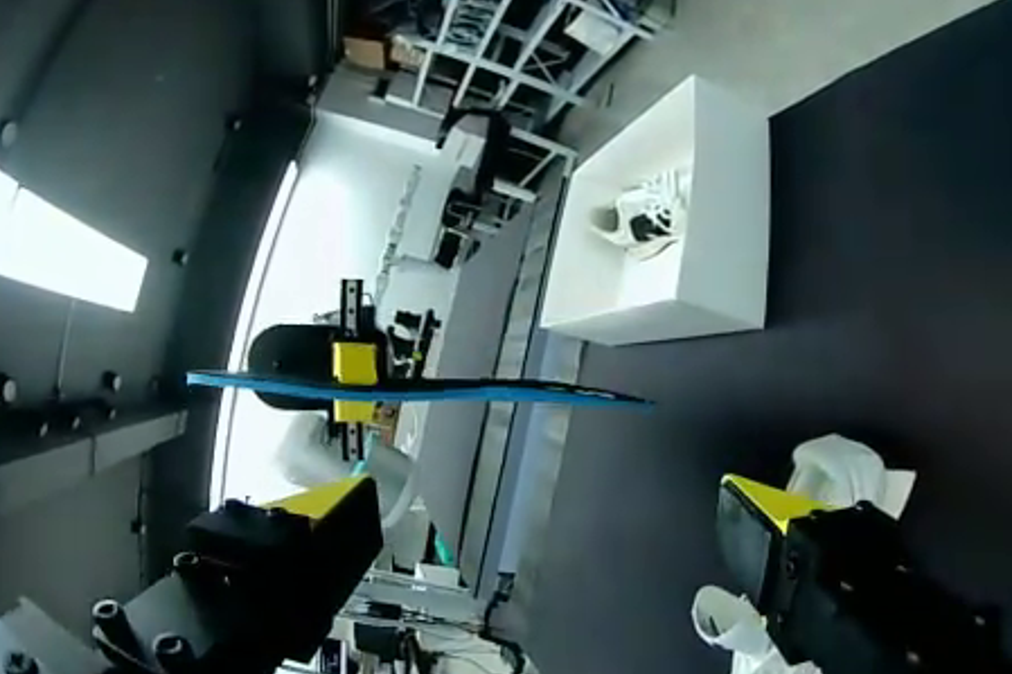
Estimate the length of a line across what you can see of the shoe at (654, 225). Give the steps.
Real span ≈ 10.7 cm
Edge pixels: (634, 188), (666, 246)
Span in the image = √((666 − 634)² + (246 − 188)²) = 66 px
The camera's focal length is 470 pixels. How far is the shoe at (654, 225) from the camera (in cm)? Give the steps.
Distance = focal length × real span / span in the image = 470 × 10.7 / 66 = 76.2 cm
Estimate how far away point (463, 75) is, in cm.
443.7
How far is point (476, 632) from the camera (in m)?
1.786
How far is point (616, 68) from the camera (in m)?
3.455
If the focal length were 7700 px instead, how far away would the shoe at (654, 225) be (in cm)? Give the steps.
Distance = focal length × real span / span in the image = 7700 × 10.7 / 66 = 1248.3 cm
